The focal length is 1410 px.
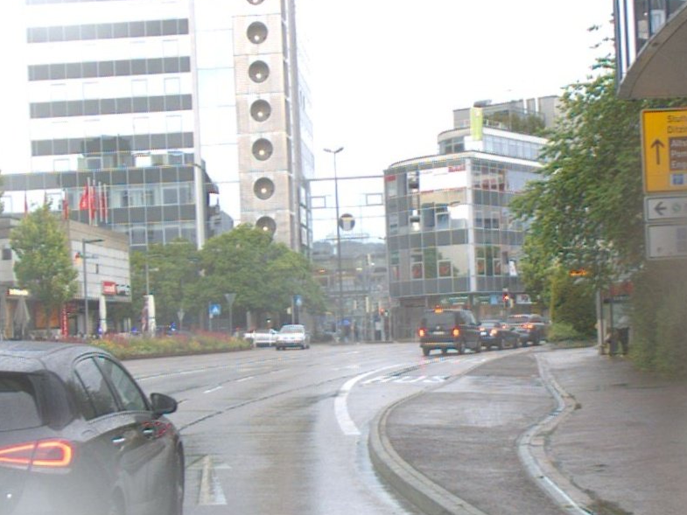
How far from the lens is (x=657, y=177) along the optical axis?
2785 cm

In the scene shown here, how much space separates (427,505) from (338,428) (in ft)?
29.9

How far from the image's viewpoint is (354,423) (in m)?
21.6

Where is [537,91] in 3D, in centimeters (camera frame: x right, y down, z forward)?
(386, -313, 2815)

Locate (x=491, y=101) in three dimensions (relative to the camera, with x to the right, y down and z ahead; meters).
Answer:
(2.94, -2.95, 28.32)

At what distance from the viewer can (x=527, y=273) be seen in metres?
28.3

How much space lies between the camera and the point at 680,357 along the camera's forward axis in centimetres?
3151

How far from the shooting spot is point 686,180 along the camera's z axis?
91.3 feet

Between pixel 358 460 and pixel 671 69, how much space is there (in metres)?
9.32

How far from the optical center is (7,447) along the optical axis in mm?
6386

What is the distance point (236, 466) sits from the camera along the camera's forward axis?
1553cm

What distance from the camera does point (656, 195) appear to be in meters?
27.8

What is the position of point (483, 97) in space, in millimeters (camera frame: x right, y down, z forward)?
(2790, -3035, 28288)

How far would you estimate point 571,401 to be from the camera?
24.4m

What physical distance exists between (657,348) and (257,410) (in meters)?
13.8

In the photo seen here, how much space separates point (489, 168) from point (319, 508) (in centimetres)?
1730
